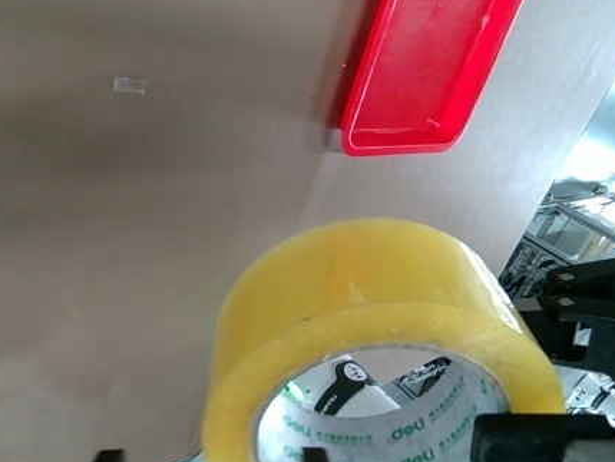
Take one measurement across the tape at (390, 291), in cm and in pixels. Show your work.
Physical size ~ 14.7 cm
Edges: (211, 377), (559, 385)
Size in pixels = sqrt((559 - 211)**2 + (385 - 377)**2) = 348 px
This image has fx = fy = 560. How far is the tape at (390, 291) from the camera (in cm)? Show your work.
Depth = focal length * physical size / size in pixels = 560 * 14.7 / 348 = 23.7 cm
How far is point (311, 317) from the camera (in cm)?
21.7
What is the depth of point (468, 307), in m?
0.214
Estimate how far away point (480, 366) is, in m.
0.225
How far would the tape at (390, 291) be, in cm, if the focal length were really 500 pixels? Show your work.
Depth = focal length * physical size / size in pixels = 500 * 14.7 / 348 = 21.1 cm
